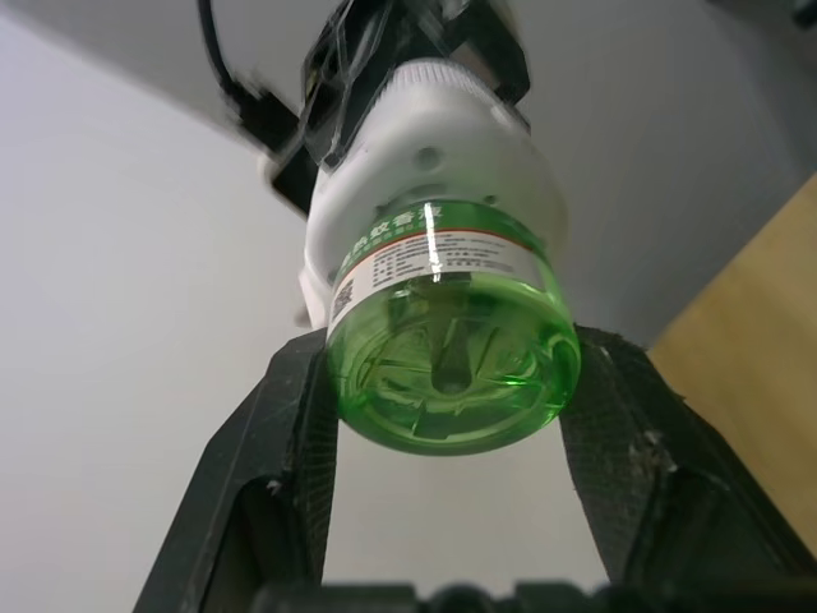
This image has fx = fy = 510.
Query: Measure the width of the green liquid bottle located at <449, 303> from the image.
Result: 3.8 cm
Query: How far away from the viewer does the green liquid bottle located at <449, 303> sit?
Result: 7.5 cm
